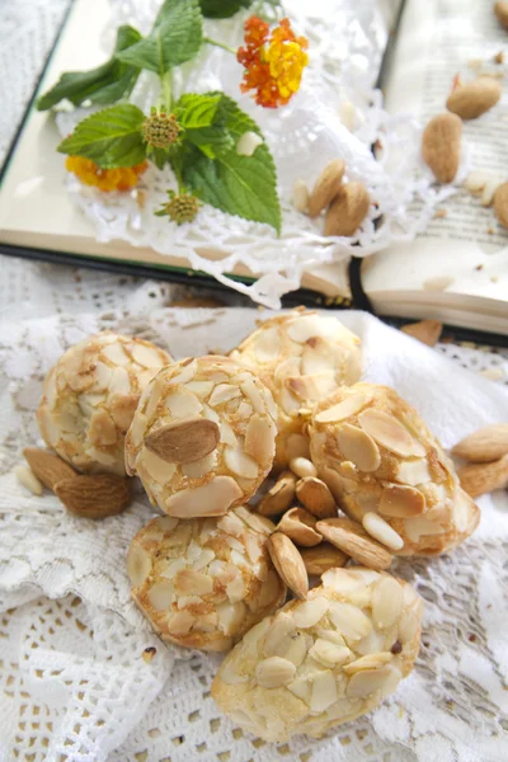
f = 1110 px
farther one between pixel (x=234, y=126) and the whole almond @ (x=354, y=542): pixel (x=234, y=126)
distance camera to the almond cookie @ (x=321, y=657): 292 millimeters
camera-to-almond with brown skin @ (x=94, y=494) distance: 335 millimeters
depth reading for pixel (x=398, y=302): 393 millimeters
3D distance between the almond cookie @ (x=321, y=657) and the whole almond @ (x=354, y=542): 33 millimeters
